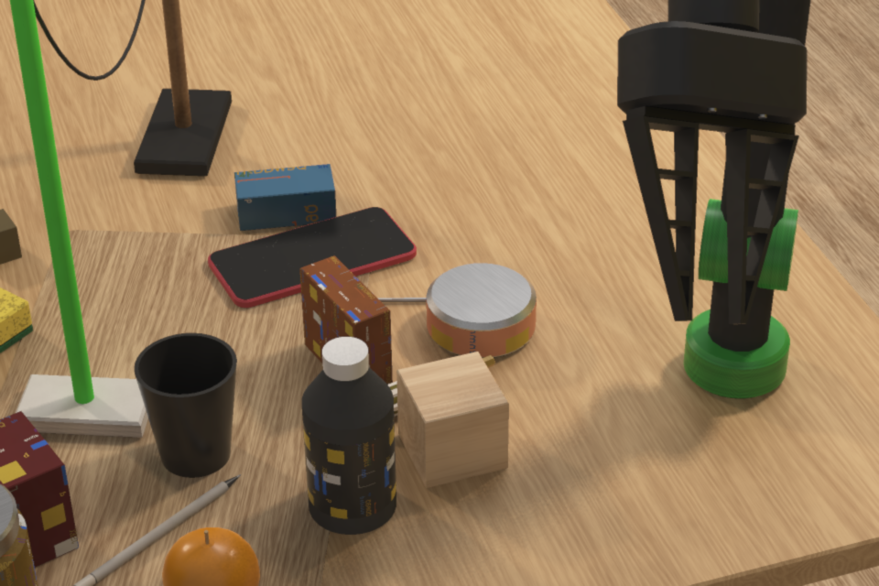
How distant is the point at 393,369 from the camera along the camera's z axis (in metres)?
1.420

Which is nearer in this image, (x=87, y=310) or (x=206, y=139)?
(x=87, y=310)

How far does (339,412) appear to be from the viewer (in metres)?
1.217

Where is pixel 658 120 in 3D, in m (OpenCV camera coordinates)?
(0.114, -0.090, 0.971)

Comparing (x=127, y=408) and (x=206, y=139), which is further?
(x=206, y=139)

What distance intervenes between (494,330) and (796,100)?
18.03 inches

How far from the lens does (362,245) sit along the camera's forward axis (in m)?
1.534

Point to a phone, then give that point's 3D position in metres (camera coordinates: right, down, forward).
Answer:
(303, 245), at (-0.112, -0.039, 1.534)

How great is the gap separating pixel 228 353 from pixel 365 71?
543 millimetres

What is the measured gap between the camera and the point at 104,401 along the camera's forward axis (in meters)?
1.367

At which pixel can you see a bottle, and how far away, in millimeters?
(349, 441), 1224 millimeters

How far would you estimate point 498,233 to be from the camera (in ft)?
5.130

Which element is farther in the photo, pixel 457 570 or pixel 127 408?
pixel 127 408

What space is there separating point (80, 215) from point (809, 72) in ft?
5.744

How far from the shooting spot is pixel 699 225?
5.150ft

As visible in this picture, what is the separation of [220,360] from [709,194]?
501 millimetres

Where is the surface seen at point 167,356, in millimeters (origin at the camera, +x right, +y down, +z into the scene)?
(-193, 45, 1320)

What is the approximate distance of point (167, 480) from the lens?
132.0 centimetres

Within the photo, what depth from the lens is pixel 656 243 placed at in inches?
38.71
